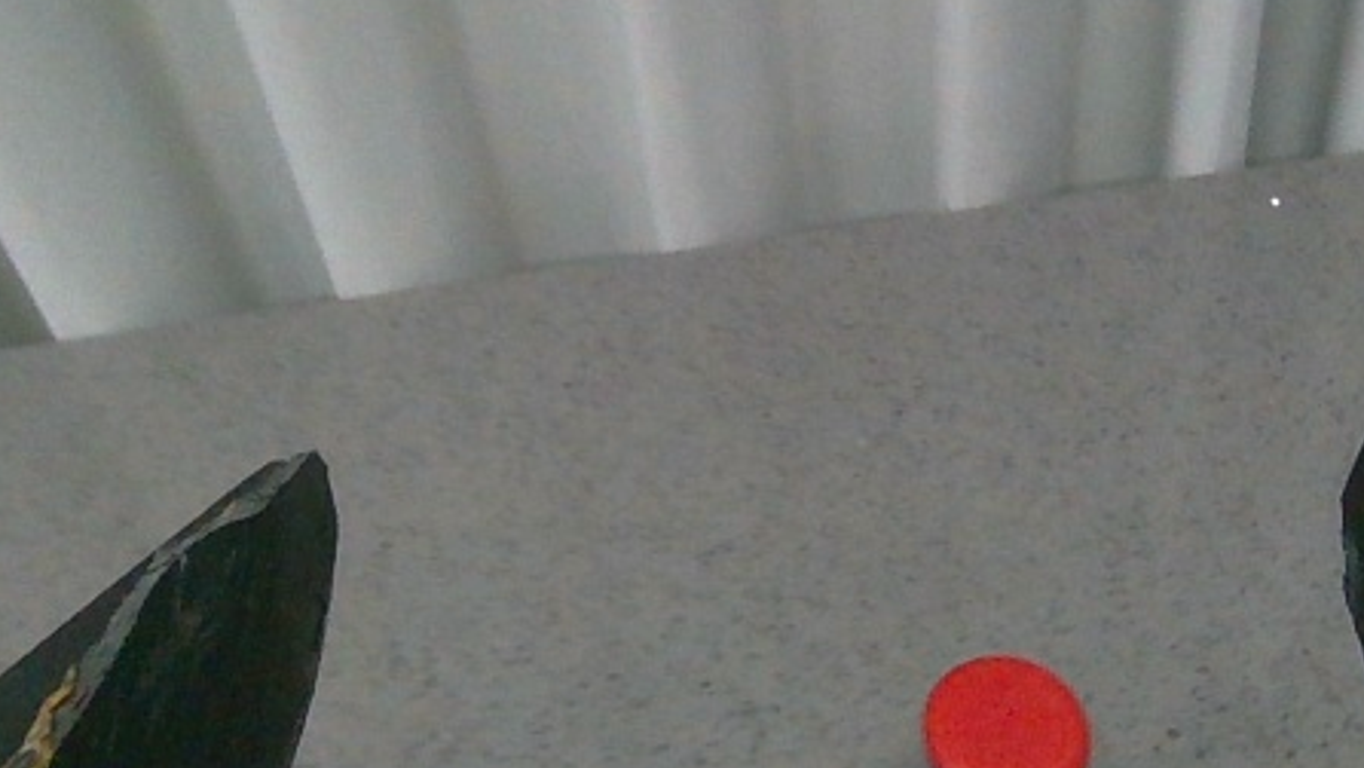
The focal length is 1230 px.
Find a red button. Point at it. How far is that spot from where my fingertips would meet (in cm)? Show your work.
Where the fingertips would meet: pixel (829, 448), depth ≈ 10.2 cm
Red button: pixel (1001, 720), depth ≈ 28.5 cm
Forward = object depth - fingertip depth = 28.5 - 10.2 = 18.3 cm
Right of the fingertips ≈ 5.9 cm
Down from the fingertips ≈ 9.7 cm
Total distance = √(forward² + right² + down²) = √(18.3² + 5.9² + 9.7²) = 21.5 cm
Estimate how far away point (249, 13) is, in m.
0.52
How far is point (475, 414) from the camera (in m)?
0.52
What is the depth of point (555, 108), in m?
0.57
